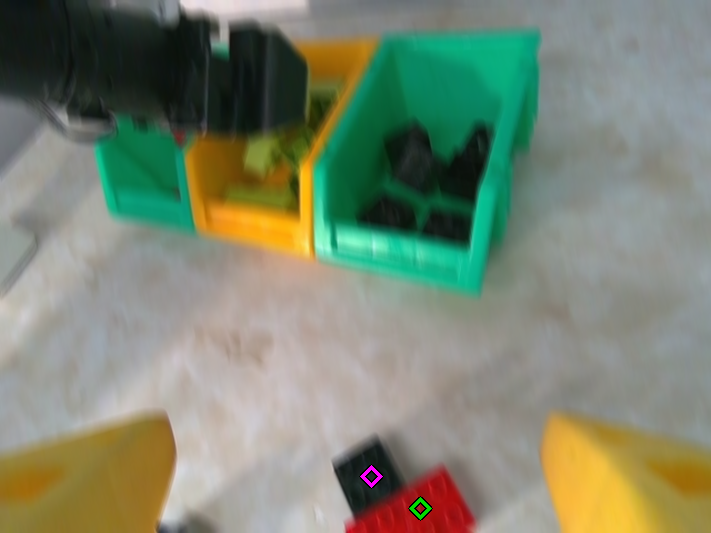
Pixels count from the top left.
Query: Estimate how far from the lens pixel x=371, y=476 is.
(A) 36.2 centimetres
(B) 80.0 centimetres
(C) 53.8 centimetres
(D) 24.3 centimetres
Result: (D) 24.3 centimetres
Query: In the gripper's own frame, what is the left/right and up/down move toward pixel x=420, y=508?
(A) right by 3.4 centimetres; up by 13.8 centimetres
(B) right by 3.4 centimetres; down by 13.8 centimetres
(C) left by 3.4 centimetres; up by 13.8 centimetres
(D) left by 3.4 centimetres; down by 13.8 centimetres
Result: (B) right by 3.4 centimetres; down by 13.8 centimetres
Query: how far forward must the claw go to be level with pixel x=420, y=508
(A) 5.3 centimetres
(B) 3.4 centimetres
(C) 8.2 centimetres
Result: (C) 8.2 centimetres
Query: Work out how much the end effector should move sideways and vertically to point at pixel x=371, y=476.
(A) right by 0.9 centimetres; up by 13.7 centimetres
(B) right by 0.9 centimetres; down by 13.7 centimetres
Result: (B) right by 0.9 centimetres; down by 13.7 centimetres
